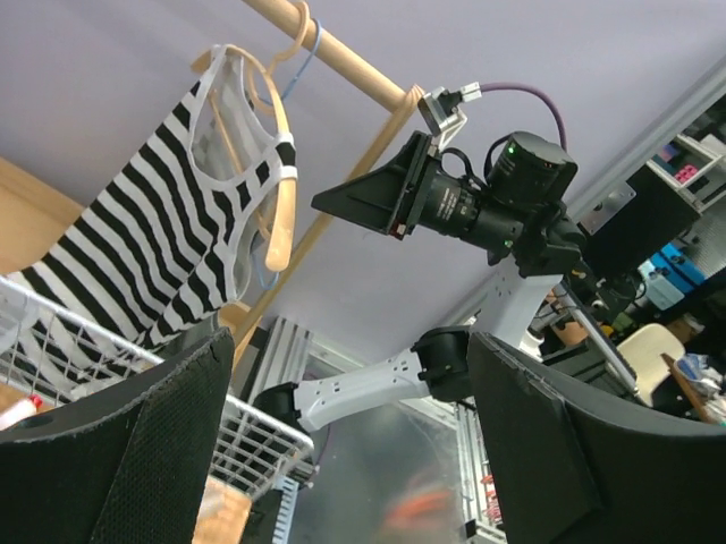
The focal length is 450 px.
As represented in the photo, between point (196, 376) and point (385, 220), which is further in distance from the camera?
point (385, 220)

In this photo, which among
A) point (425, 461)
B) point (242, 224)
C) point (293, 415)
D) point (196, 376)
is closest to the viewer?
point (196, 376)

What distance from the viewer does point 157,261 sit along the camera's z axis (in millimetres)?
629

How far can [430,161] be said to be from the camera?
1.386 feet

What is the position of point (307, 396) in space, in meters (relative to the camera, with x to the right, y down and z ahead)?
(-0.083, 0.181, 0.661)

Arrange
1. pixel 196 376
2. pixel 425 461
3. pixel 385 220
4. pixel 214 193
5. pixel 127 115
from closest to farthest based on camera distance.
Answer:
pixel 196 376 < pixel 385 220 < pixel 214 193 < pixel 127 115 < pixel 425 461

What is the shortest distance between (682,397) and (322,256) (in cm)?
320.4

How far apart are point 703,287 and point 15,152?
4.932 metres

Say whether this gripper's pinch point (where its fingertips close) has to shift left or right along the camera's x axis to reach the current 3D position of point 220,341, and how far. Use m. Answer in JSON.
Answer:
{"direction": "left", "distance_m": 0.037}

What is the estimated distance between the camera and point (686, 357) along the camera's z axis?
2.588m

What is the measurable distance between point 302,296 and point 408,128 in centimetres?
42.0

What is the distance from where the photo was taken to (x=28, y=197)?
2.594 feet

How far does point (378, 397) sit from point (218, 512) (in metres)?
0.419

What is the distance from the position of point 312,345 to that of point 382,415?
0.218 m

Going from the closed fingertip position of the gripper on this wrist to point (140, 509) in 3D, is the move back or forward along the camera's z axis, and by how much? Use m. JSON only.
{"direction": "back", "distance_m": 0.072}

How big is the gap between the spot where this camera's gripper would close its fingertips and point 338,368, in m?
0.865

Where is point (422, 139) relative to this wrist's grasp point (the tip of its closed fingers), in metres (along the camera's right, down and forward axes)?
(0.057, -0.142, 0.261)

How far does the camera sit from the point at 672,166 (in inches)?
195.81

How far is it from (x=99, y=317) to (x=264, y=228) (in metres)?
0.380

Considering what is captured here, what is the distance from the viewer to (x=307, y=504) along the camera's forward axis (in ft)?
2.402

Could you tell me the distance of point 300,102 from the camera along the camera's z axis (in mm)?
723

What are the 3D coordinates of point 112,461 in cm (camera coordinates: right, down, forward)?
(-3.9, 2.9, 6.9)

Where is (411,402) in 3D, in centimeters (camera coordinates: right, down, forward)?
(11.2, 30.5, 105.5)

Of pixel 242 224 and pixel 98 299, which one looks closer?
pixel 242 224

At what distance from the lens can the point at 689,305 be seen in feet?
13.429

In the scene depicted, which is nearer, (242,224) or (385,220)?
(385,220)

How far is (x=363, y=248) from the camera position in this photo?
34.29 inches
